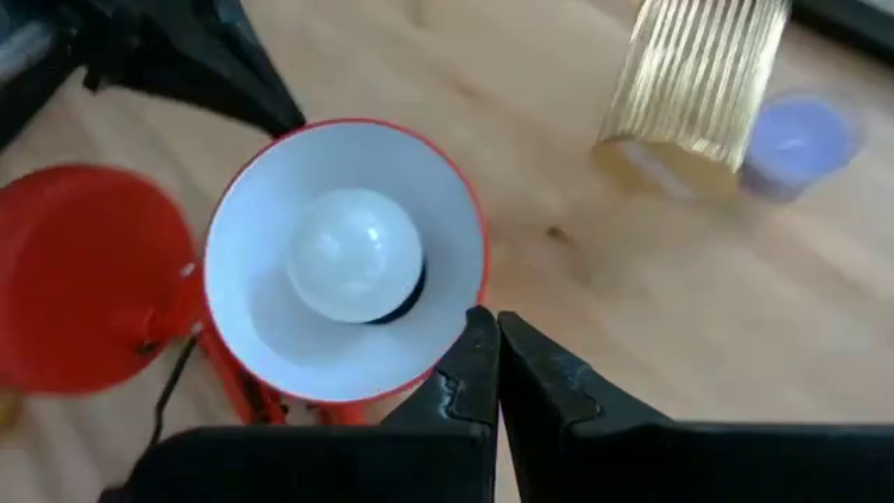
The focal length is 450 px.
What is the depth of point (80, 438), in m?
0.360
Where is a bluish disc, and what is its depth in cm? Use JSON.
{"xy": [801, 137], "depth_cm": 25.3}
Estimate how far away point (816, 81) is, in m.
0.283
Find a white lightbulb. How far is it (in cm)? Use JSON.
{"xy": [355, 252], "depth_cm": 18.4}
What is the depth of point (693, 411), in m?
0.261
